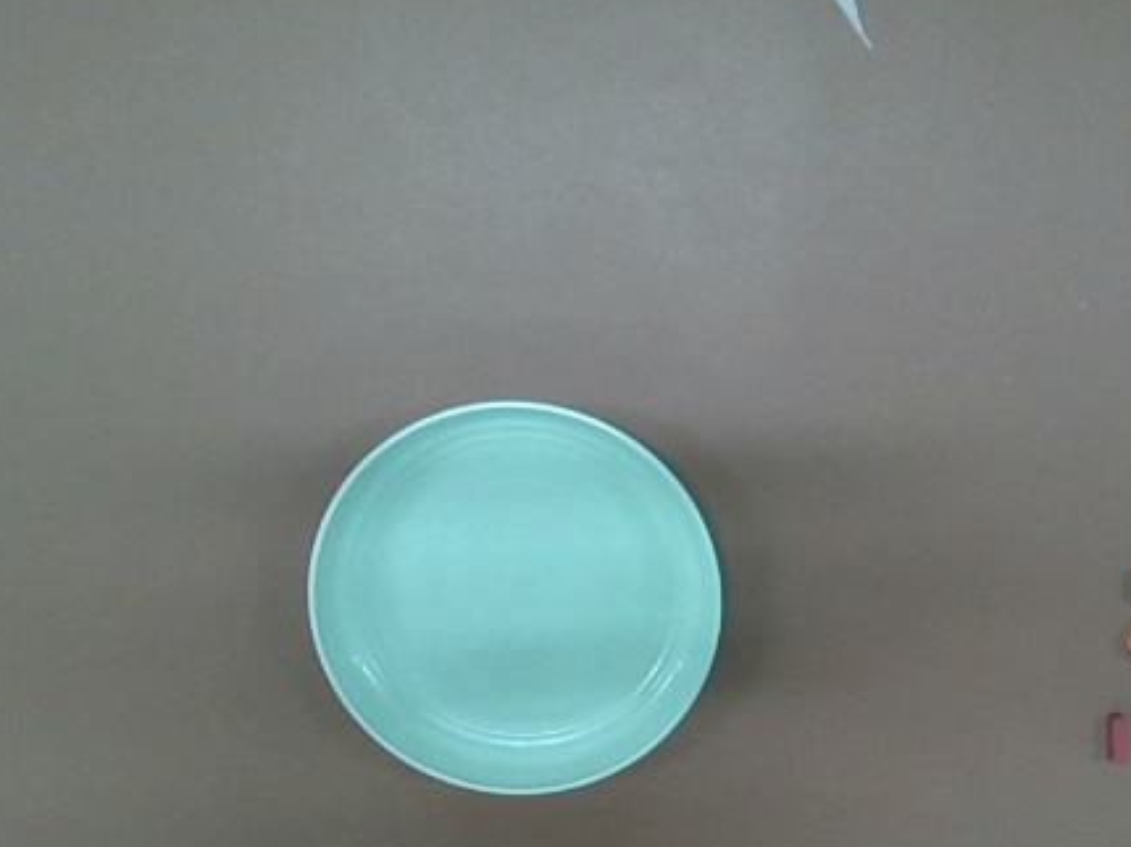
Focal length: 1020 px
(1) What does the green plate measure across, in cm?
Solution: 19.6
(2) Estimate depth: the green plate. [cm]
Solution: 50.8
